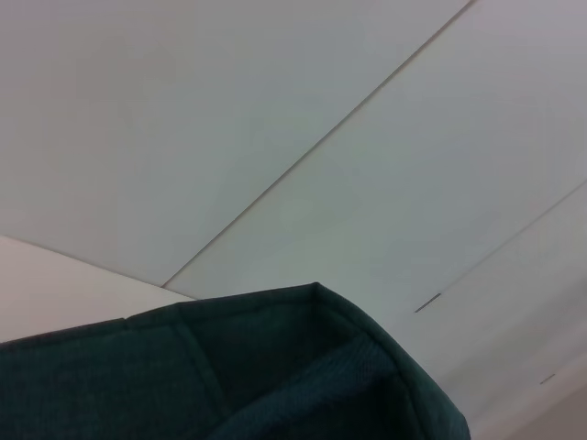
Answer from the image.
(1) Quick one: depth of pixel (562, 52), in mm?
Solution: about 502 mm
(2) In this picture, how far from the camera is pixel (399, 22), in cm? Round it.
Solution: about 41 cm
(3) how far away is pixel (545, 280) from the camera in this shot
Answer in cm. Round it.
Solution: about 88 cm
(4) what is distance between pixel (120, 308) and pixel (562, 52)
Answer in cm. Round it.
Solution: about 44 cm
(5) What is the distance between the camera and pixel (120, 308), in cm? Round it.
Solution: about 45 cm
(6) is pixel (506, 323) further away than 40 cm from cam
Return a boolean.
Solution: true
